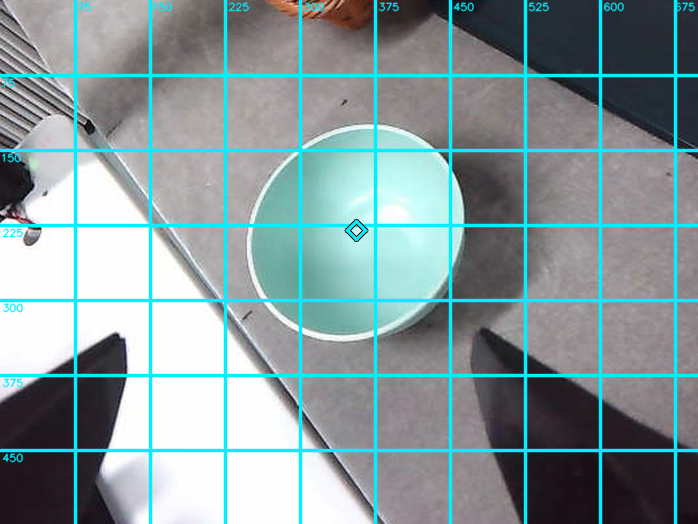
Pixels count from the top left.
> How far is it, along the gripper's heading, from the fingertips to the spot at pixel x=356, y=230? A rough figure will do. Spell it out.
twenty-four centimetres
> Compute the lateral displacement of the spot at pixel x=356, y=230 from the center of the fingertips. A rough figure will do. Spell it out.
three centimetres to the right
